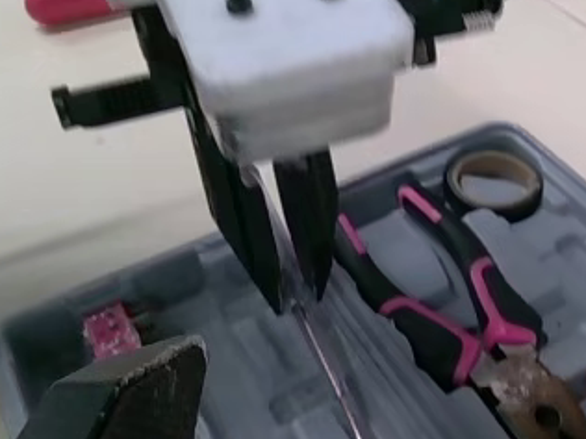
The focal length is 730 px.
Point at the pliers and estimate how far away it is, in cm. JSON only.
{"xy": [492, 362], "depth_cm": 26.4}
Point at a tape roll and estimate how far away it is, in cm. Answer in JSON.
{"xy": [492, 163], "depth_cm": 34.3}
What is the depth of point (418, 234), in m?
0.32
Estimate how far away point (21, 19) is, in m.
0.47
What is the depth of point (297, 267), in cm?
27.9
